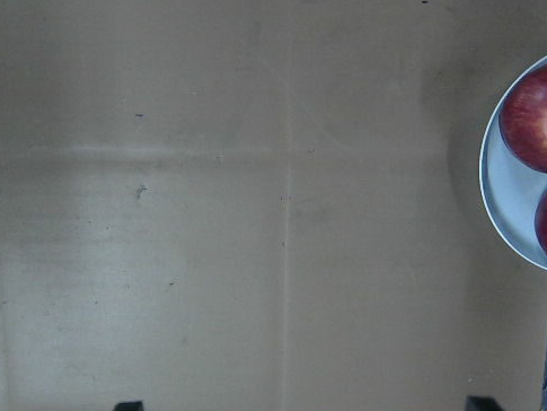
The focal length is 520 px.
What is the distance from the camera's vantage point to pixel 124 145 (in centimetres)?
41.7

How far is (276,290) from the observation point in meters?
0.434

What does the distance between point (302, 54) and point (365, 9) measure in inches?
2.28

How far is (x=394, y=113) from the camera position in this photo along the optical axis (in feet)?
1.362

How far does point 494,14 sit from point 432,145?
0.107m

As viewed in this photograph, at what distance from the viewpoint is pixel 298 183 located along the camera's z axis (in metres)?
0.422

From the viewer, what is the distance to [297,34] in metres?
0.407

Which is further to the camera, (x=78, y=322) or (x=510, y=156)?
(x=78, y=322)

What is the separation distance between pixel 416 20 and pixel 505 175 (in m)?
0.137

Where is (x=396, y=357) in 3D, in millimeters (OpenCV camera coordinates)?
(104, 129, 443)

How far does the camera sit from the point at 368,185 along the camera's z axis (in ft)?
1.387

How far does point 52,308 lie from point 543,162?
394 mm

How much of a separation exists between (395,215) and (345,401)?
0.546 feet

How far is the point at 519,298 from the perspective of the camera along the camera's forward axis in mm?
436

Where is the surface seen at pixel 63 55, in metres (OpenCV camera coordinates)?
(-0.163, -0.116, 0.407)

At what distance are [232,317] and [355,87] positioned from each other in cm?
21.2

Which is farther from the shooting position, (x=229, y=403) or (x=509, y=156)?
(x=229, y=403)

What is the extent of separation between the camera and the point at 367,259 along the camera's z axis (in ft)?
1.413

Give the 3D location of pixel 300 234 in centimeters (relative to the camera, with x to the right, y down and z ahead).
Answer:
(2.2, 2.4, 42.7)

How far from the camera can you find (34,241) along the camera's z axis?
425 millimetres
